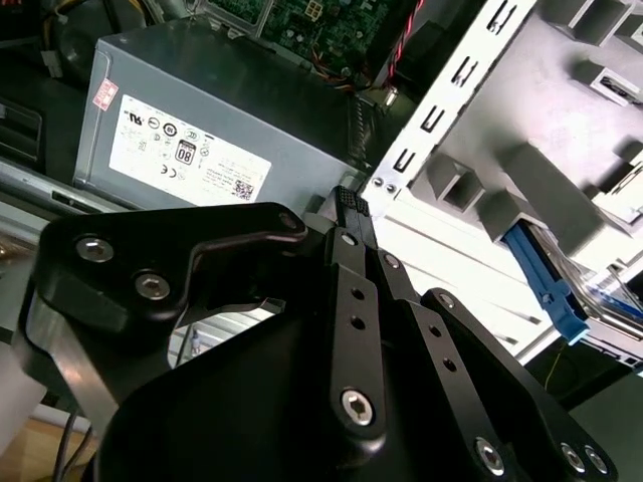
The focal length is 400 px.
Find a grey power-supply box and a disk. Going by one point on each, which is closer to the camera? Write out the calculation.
Grey power-supply box: at (202, 141), depth ≈ 19.9 cm
Disk: at (552, 289), depth ≈ 28.2 cm
Comparison: 19.9 < 28.2
Answer: grey power-supply box
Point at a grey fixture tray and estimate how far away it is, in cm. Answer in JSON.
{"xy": [563, 121], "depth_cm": 33.2}
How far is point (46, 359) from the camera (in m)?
0.077
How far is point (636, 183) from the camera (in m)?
0.343
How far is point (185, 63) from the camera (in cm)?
20.2
